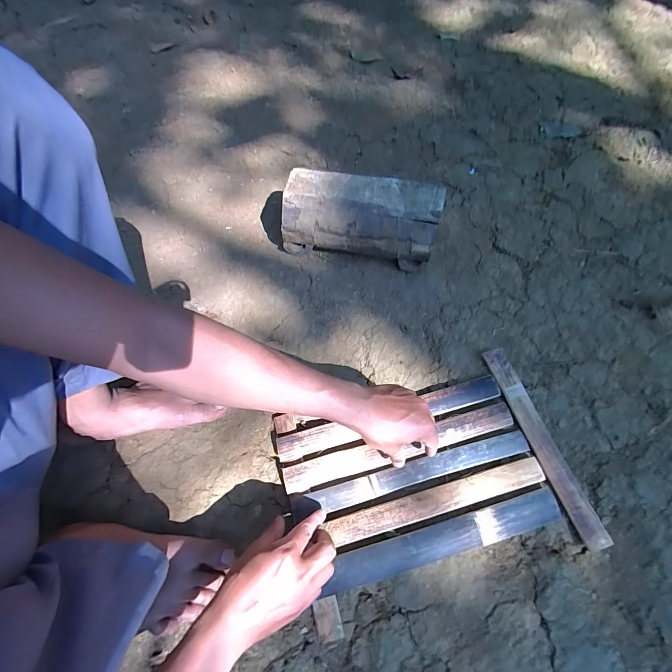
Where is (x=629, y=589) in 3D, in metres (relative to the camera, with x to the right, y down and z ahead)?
(0.375, 0.325, 0.413)

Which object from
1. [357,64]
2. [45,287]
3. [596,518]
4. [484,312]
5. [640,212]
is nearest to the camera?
[45,287]

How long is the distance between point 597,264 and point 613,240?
0.075 meters

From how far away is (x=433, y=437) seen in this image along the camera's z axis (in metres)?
0.395

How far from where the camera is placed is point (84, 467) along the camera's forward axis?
0.495m

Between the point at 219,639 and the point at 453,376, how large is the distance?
444 mm

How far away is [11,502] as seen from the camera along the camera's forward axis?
13.03 inches

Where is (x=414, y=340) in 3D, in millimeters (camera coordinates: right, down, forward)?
(139, 8, 572)

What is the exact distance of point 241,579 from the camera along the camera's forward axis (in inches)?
13.40

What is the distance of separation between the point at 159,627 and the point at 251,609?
177mm

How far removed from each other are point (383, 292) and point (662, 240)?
1.840 feet

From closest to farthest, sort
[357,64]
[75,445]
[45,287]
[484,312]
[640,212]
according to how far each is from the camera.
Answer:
[45,287] < [75,445] < [484,312] < [640,212] < [357,64]

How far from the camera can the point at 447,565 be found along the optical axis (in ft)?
1.409

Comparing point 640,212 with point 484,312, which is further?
point 640,212

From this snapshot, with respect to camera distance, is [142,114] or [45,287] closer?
[45,287]

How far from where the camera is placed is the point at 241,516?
0.467 metres

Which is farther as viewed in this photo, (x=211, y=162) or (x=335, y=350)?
(x=211, y=162)

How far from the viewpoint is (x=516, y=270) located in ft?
2.053

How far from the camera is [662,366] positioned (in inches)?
20.95

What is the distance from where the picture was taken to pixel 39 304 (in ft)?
0.714

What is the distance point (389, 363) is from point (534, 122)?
0.748m

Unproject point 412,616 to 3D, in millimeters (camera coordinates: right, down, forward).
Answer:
(98, 360, 415)

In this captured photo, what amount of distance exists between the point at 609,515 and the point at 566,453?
8.6 centimetres
